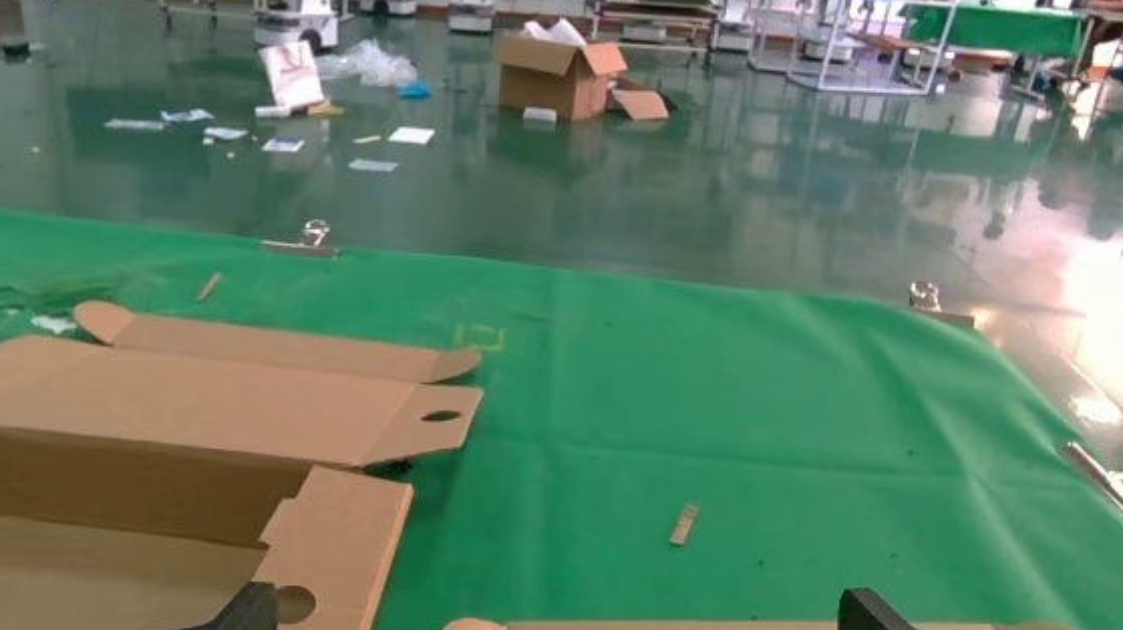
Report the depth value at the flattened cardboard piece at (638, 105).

roughly 4252 mm

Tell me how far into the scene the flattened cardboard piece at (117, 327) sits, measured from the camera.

roughly 596 mm

